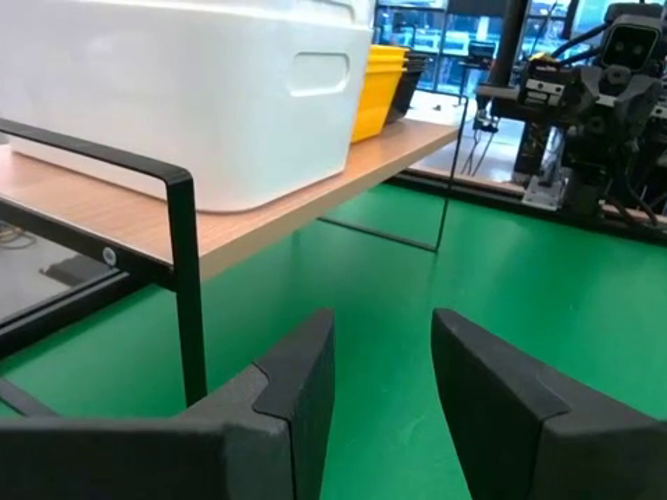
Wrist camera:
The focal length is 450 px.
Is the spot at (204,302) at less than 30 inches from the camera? yes
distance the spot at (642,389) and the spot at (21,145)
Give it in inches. approximately 18.9 inches
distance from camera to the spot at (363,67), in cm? approximately 25.3 centimeters
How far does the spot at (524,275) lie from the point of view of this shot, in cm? approximately 52.4 centimeters
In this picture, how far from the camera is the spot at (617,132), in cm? approximately 44.6 centimeters
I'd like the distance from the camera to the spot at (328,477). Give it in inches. approximately 10.6 inches
